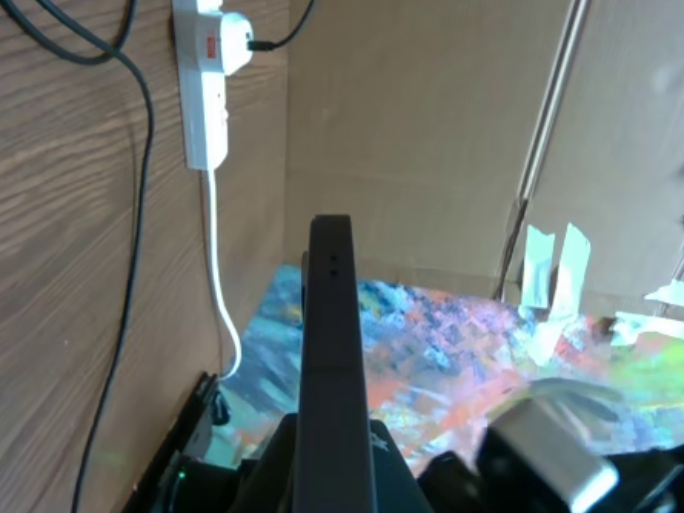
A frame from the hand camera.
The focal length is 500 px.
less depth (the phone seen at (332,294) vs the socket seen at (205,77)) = The phone.
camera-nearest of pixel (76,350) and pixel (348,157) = Pixel (76,350).
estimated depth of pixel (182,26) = 443 mm.
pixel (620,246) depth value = 882 mm.
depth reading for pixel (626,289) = 918 mm.
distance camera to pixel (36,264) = 317 mm.
